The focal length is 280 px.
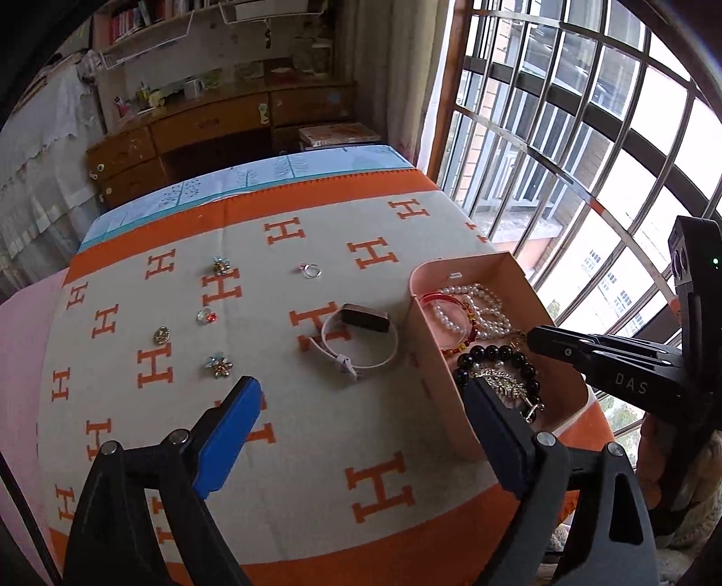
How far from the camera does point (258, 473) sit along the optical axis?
17.3cm

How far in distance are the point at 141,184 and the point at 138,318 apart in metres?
1.06

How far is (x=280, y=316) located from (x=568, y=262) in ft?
2.20

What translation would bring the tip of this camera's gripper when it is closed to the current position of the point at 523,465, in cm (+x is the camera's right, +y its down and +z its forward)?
(4.7, 1.1, -7.1)

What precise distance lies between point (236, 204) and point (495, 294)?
37.1 centimetres

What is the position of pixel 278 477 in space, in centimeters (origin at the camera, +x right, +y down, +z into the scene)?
(-6.1, 12.9, 17.4)

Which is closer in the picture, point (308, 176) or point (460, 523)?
point (460, 523)

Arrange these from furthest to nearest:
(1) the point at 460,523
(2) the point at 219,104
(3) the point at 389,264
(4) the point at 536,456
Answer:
(2) the point at 219,104 → (3) the point at 389,264 → (1) the point at 460,523 → (4) the point at 536,456

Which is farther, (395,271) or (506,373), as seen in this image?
(395,271)

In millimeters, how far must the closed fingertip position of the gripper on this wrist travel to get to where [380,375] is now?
103

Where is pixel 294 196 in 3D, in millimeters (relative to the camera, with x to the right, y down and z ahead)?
(-95, -161, 379)

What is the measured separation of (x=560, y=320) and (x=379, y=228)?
1.871 ft

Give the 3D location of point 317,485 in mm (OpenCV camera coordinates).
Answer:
(-31, 133, 173)

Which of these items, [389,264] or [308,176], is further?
[308,176]

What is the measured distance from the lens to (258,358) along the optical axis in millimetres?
231

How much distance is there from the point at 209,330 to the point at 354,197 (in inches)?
10.58

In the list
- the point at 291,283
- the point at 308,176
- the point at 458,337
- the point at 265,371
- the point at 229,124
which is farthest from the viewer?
the point at 229,124

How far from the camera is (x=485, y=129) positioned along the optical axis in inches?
27.56

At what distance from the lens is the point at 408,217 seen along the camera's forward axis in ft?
1.19

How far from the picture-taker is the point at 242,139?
94.8 centimetres

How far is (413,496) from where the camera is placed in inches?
6.71

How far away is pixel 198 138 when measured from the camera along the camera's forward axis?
2.662 feet

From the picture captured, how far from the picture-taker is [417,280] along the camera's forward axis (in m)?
0.25

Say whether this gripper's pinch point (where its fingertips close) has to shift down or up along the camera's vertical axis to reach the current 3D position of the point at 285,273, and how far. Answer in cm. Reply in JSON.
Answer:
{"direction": "up", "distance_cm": 6.9}

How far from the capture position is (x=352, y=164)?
1.491 ft

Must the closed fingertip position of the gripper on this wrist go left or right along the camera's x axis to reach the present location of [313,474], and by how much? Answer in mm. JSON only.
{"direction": "left", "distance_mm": 34}

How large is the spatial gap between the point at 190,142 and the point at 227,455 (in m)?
1.19
